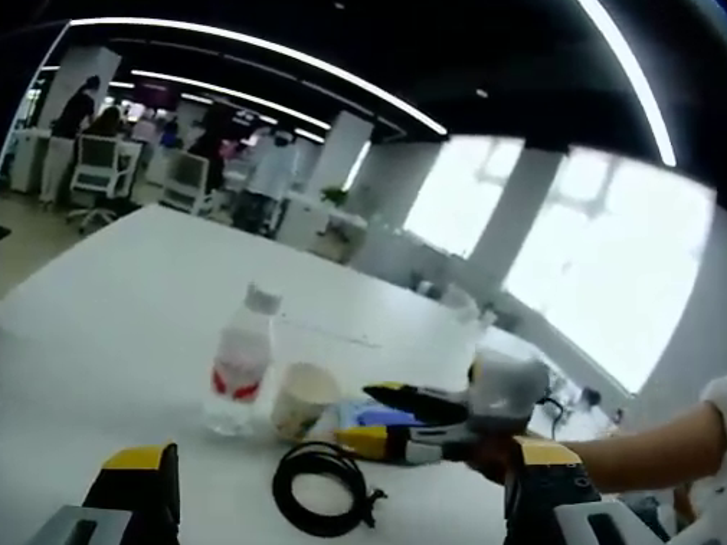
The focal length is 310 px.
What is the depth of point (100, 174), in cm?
185.3
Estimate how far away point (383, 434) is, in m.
0.268
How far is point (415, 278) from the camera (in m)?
2.507
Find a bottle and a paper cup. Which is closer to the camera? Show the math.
Bottle: pixel (242, 357), depth ≈ 26.8 cm
Paper cup: pixel (310, 388), depth ≈ 33.1 cm
Depths: 26.8 < 33.1
Closer to the camera: bottle
